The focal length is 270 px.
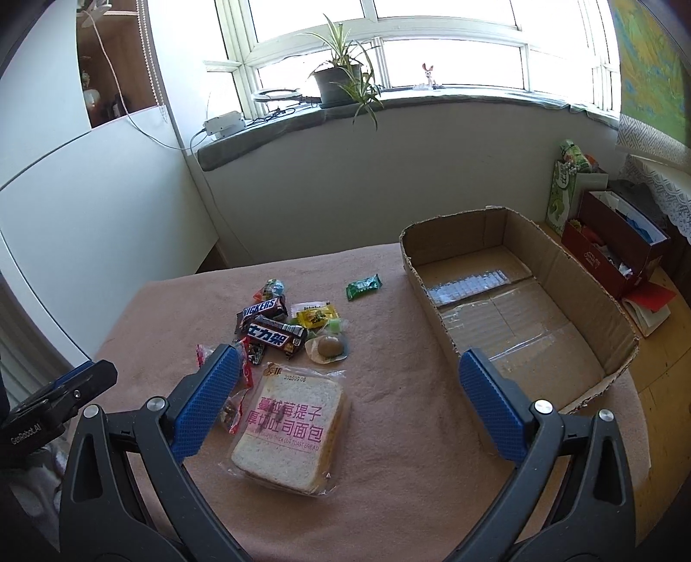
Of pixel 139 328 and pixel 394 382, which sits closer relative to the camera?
pixel 394 382

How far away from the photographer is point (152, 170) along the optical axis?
539mm

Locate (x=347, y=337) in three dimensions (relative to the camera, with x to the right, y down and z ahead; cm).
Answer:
(0.1, 7.0, 28.5)

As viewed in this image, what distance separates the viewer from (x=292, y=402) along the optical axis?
0.637 feet

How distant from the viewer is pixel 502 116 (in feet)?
1.857

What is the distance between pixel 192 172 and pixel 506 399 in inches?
36.08

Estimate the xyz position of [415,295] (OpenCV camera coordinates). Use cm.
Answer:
(8.1, 2.7, 30.8)

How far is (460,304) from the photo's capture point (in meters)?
0.277

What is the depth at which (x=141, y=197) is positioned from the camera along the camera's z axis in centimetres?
50.6

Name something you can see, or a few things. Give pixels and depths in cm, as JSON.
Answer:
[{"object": "cardboard box", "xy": [575, 277], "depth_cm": 20.5}, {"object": "bagged toast", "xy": [294, 432], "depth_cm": 17.5}, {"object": "green candy", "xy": [364, 285], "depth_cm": 33.2}, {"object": "worktop", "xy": [389, 432], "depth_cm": 19.2}]

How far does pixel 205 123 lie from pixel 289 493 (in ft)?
2.896

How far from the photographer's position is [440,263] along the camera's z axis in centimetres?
33.5

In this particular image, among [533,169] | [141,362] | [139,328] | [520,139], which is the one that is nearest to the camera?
[141,362]

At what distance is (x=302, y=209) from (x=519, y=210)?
0.723m

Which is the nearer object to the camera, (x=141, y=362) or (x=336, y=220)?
(x=141, y=362)

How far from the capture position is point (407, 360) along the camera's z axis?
0.246 meters

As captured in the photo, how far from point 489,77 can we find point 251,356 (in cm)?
166.4

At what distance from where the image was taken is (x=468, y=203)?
75.2 cm
